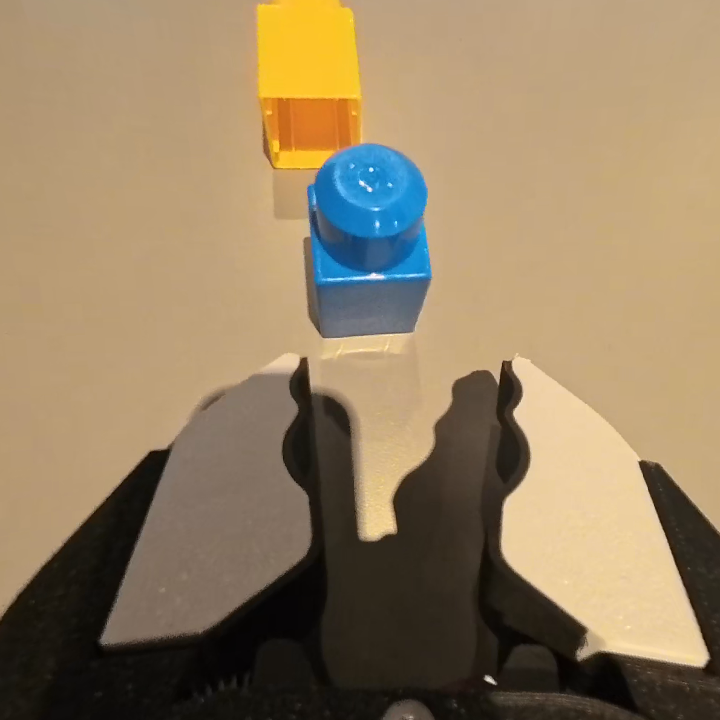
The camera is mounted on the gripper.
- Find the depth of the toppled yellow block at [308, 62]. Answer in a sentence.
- The estimated depth of the toppled yellow block at [308, 62] from the camera is 16.1 centimeters.
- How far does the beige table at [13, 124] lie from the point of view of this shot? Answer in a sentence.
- From the look of it, the beige table at [13, 124] is 19.0 centimeters from the camera.
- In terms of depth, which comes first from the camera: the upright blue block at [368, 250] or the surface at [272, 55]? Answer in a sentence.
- Comparing the upright blue block at [368, 250] and the surface at [272, 55], the smaller distance from the camera belongs to the upright blue block at [368, 250].
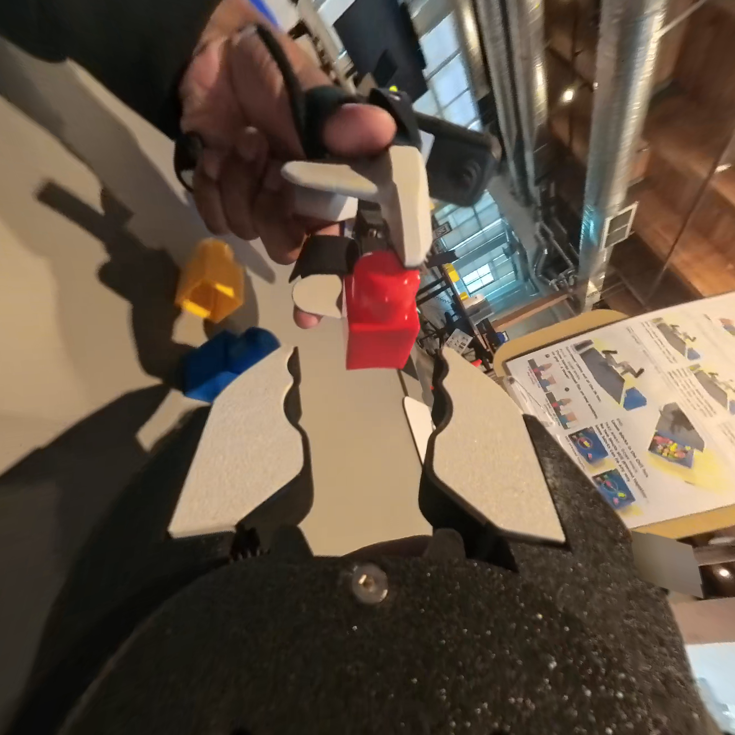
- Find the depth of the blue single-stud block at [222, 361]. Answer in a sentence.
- The estimated depth of the blue single-stud block at [222, 361] from the camera is 17.6 centimeters.
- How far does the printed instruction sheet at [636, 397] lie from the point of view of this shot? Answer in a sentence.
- From the look of it, the printed instruction sheet at [636, 397] is 47.0 centimeters from the camera.
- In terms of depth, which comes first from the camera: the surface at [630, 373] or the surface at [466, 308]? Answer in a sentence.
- Comparing the surface at [630, 373] and the surface at [466, 308], the smaller distance from the camera belongs to the surface at [630, 373].
